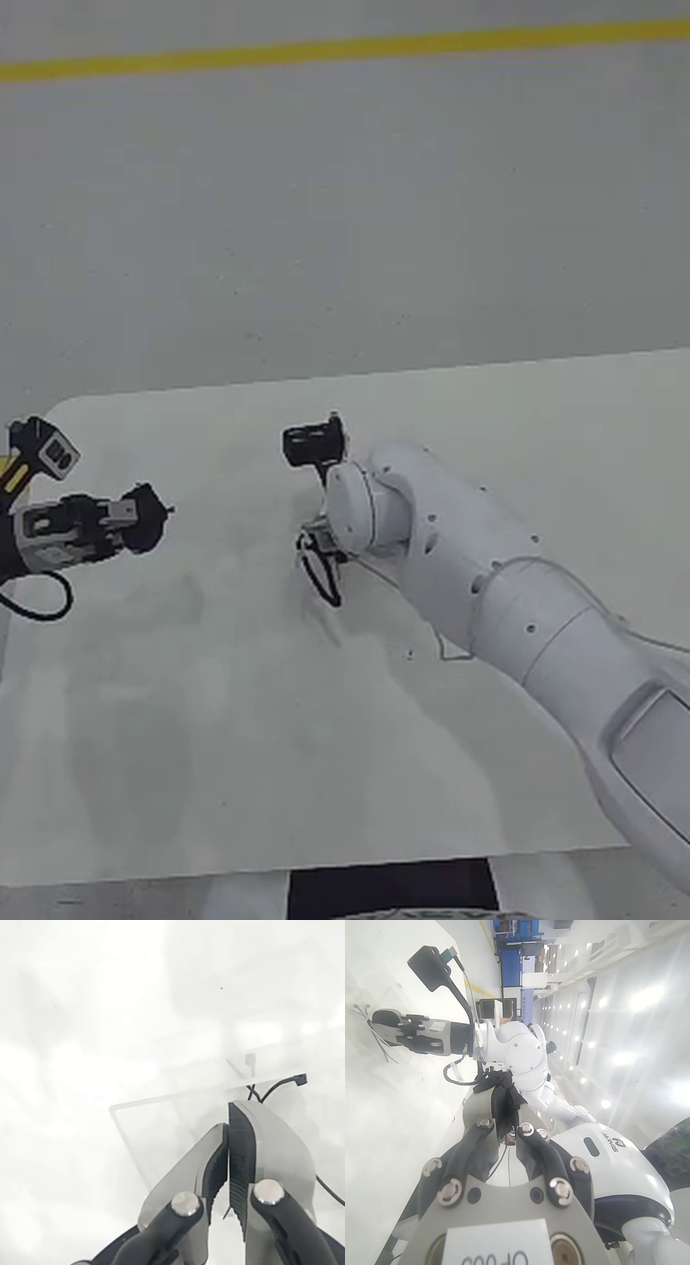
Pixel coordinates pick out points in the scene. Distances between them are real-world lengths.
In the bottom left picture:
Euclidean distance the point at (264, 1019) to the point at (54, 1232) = 8.6 inches
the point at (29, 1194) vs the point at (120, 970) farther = the point at (29, 1194)
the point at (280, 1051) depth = 4.7 inches
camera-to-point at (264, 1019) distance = 4.6 inches
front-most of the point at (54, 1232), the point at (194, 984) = the point at (194, 984)
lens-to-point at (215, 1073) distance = 5.3 inches
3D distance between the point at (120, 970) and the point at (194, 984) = 1.3 inches
